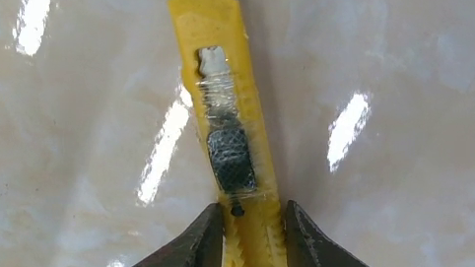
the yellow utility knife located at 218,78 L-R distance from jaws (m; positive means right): -0.011
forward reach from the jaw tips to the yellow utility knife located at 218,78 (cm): 1.7
